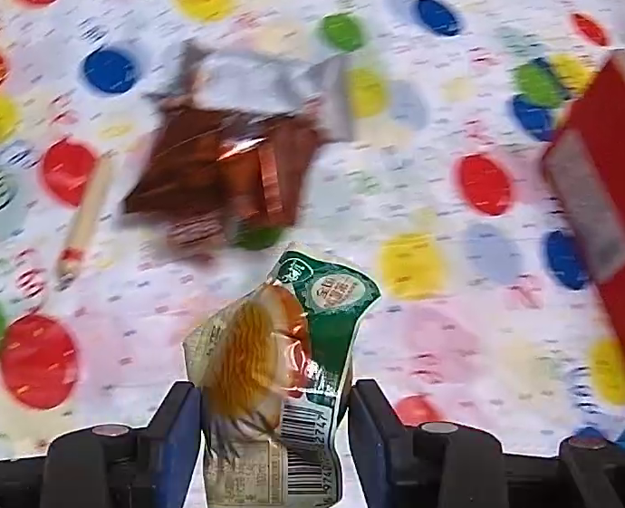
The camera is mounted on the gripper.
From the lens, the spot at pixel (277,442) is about 14 centimetres away.
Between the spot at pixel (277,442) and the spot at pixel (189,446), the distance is 2 centimetres.
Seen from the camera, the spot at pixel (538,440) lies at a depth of 35 centimetres.
